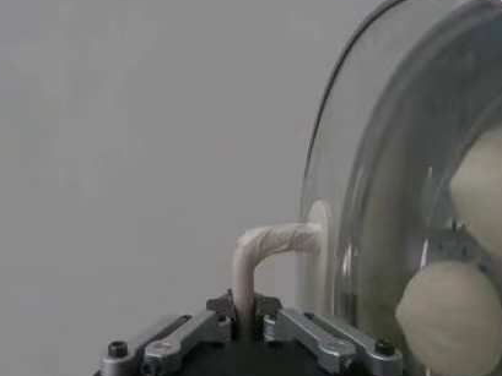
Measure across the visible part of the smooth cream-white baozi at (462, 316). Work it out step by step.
Physical size ≈ 6.2 cm
Endpoints: (408, 344), (498, 299)
Size in pixels = √((498 − 408)² + (344 − 299)²) = 101 px
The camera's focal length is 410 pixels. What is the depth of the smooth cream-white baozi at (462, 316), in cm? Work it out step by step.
Distance = focal length × physical size / size in pixels = 410 × 6.2 / 101 = 25.2 cm
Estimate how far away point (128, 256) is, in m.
0.510
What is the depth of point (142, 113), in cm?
53.1
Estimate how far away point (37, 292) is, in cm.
50.0
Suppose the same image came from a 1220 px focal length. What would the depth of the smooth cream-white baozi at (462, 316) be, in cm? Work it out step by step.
Distance = focal length × physical size / size in pixels = 1220 × 6.2 / 101 = 74.9 cm
